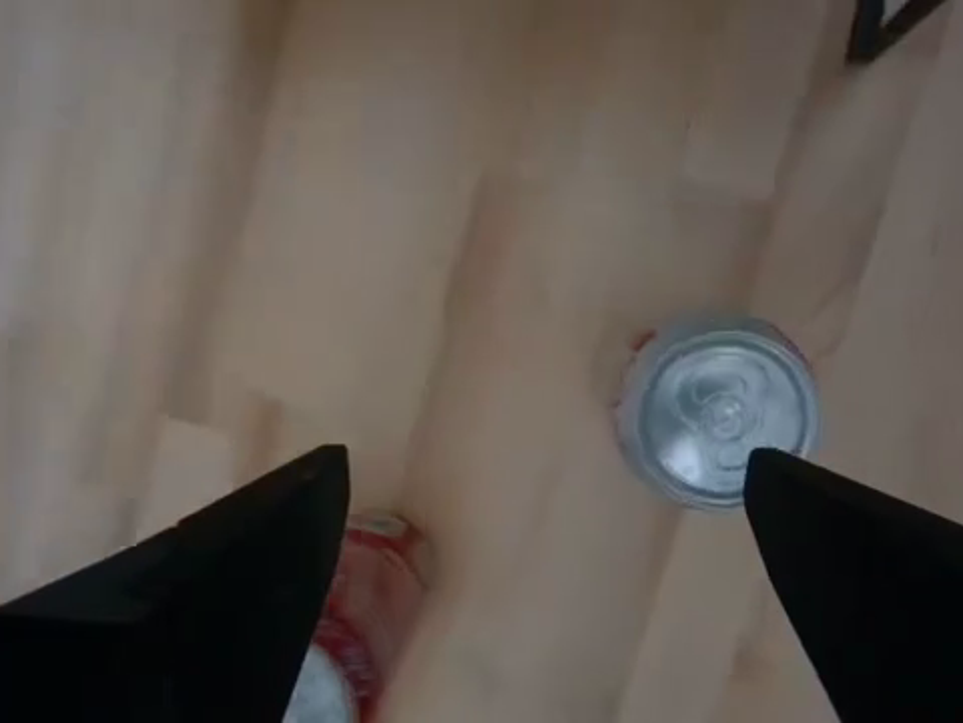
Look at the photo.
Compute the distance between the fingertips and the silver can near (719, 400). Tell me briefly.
Something like 4.1 inches.
